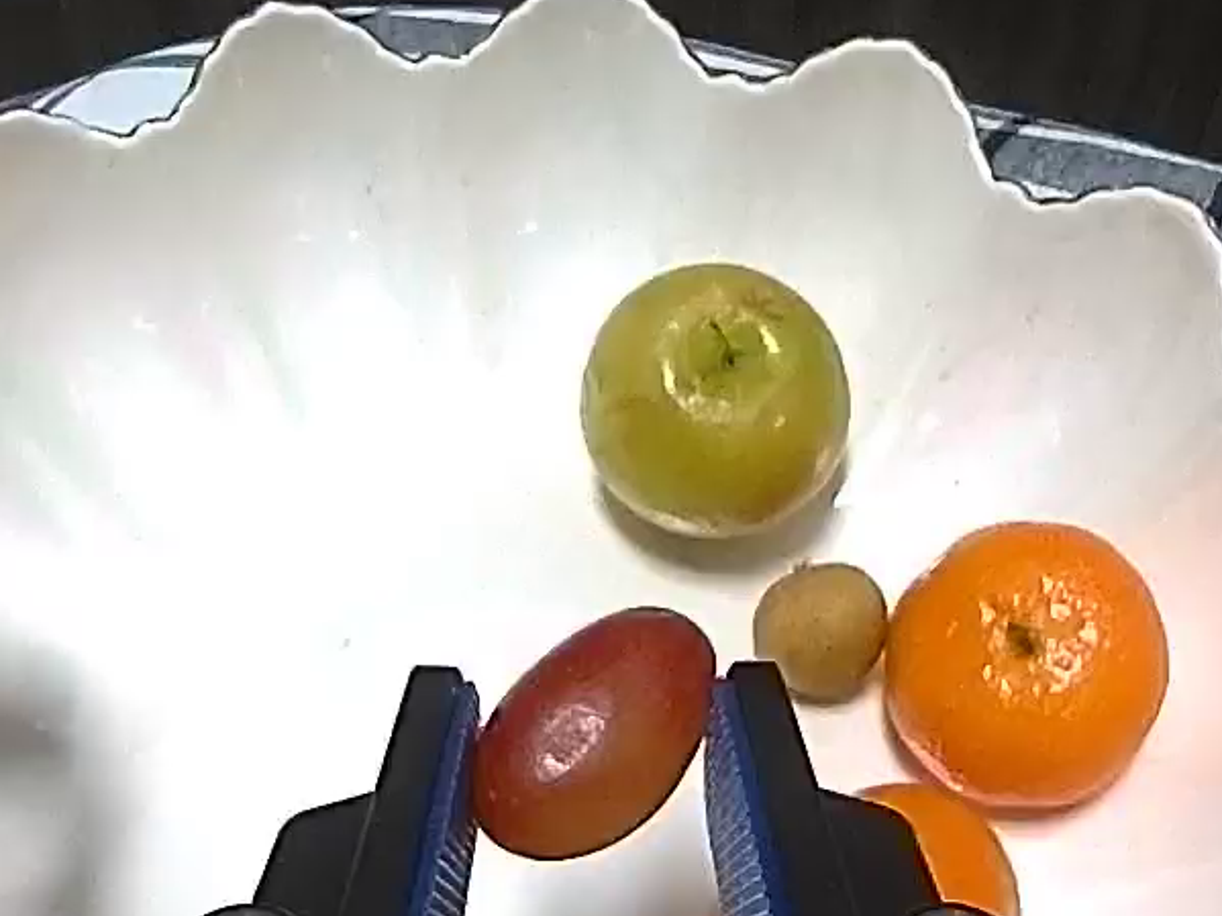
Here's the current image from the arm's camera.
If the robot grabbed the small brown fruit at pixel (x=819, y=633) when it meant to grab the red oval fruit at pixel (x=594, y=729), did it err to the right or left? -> right
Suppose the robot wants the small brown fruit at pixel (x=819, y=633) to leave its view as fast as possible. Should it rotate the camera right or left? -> left
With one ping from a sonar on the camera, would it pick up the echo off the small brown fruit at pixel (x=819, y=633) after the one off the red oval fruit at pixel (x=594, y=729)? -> yes
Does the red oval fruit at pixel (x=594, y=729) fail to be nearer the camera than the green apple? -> no
